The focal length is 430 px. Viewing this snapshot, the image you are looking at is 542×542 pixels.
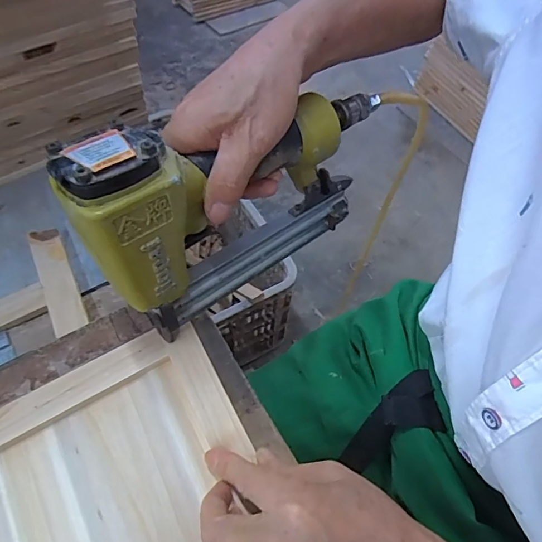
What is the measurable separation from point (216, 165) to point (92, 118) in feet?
0.901

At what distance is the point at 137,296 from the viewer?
0.263 meters

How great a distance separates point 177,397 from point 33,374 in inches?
4.48

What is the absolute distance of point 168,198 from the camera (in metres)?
0.234

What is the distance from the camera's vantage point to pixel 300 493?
0.240 m

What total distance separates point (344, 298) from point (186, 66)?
47.28 inches

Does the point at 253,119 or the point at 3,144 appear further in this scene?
the point at 3,144

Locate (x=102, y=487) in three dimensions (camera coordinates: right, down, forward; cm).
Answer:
(-11.6, 14.9, 29.4)

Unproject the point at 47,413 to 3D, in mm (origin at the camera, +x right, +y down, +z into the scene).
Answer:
(-164, 104, 313)

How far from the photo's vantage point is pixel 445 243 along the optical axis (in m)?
1.315

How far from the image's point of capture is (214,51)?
1.808 metres

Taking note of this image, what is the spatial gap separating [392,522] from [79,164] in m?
0.257

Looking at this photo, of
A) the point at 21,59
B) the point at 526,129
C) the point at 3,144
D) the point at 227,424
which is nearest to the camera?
the point at 526,129

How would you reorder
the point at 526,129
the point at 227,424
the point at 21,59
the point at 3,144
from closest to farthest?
the point at 526,129
the point at 227,424
the point at 21,59
the point at 3,144

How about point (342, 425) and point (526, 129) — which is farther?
point (342, 425)

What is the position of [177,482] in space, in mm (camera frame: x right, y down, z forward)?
(-65, 147, 297)

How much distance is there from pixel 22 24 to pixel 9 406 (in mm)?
315

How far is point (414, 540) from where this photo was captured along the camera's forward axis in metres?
0.241

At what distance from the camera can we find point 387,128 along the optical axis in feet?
5.054

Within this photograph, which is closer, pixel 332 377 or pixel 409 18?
pixel 409 18

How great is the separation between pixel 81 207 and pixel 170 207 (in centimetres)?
4.6

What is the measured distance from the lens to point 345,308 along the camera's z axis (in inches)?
45.19

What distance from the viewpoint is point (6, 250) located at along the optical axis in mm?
414
